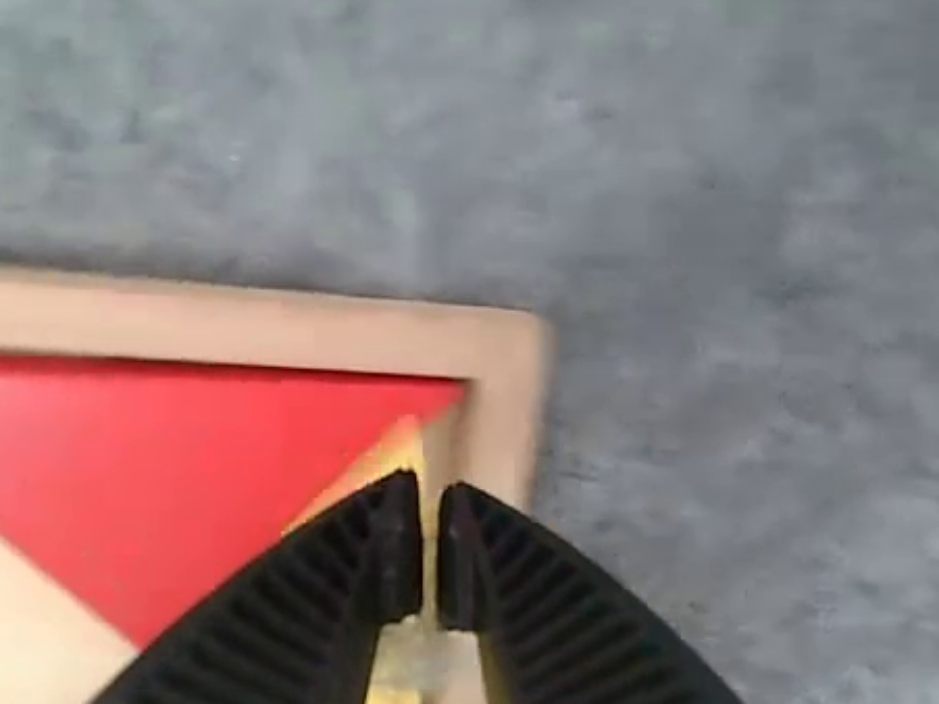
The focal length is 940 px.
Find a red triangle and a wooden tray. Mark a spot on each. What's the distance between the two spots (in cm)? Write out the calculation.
Red triangle: pixel (128, 461), depth ≈ 14.7 cm
Wooden tray: pixel (190, 305), depth ≈ 14.5 cm
Difference across the image ≈ 2.6 cm
Depth difference = 14.7 - 14.5 = 0.2 cm
Total distance = √(difference across the image² + depth difference²) = √(2.6² + 0.2²) = 2.6 cm
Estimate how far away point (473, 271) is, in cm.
16.0
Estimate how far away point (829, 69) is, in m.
0.159
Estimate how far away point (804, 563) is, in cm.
18.8
